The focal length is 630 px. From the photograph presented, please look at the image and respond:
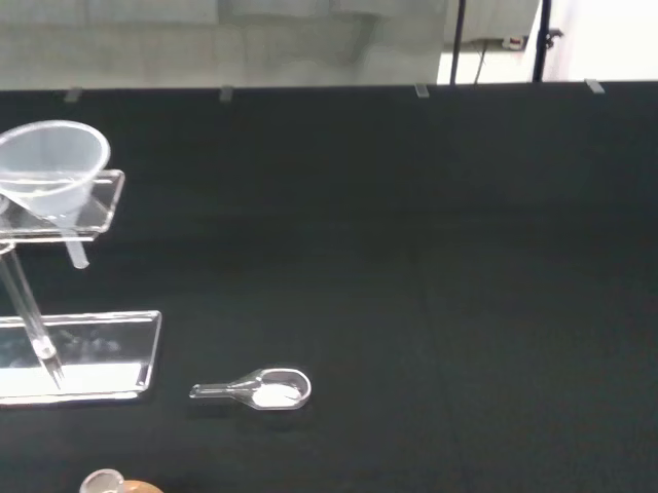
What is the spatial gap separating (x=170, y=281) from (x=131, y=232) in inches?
3.96

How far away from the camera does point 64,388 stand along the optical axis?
1.867 feet

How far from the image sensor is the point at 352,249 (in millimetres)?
723

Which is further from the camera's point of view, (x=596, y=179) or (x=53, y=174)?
(x=596, y=179)

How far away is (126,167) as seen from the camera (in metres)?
0.833

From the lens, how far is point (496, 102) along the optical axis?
99.1 cm

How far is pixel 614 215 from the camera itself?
0.782m

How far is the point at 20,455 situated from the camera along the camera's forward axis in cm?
52.0

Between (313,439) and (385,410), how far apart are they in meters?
0.070

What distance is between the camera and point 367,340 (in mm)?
621

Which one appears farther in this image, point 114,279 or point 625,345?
point 114,279

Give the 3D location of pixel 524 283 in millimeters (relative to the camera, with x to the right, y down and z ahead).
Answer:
(210, 40, 686)

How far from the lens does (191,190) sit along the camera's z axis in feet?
2.623

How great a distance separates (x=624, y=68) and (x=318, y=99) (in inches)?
37.15

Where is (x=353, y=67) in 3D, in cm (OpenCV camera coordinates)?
(3.9, -33.2, 115.6)

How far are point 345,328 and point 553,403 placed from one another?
20.4cm

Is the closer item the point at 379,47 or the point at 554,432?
the point at 554,432
